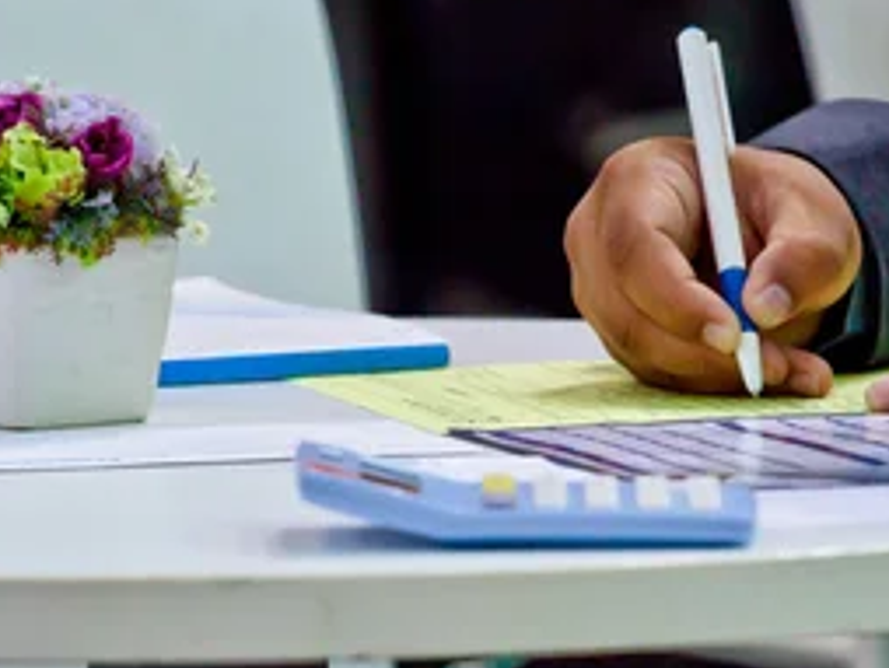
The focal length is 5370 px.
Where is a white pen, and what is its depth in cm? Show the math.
Position in the image: (719, 187)
Edge pixels: (694, 29), (754, 393)
Apparent size = sqrt((754 - 694)**2 + (393 - 29)**2) = 369 px
Actual size ~ 14.7 cm
Depth = focal length * actual size / apparent size = 5370 * 14.7 / 369 = 213.9 cm
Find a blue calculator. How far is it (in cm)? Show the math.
Position in the image: (526, 505)
Edge pixels: (299, 484), (754, 522)
Apparent size = sqrt((754 - 299)**2 + (522 - 484)**2) = 457 px
Actual size ~ 14.6 cm
Depth = focal length * actual size / apparent size = 5370 * 14.6 / 457 = 171.6 cm
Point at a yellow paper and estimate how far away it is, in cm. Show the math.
Position in the image: (558, 396)
Edge pixels: (306, 382), (859, 403)
Apparent size = sqrt((859 - 306)**2 + (403 - 382)**2) = 553 px
Actual size ~ 21.9 cm
Depth = focal length * actual size / apparent size = 5370 * 21.9 / 553 = 212.7 cm
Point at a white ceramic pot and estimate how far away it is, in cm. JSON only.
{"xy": [43, 334], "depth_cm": 201.8}
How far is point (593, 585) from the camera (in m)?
1.677
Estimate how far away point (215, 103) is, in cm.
263.3
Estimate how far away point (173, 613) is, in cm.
166.6
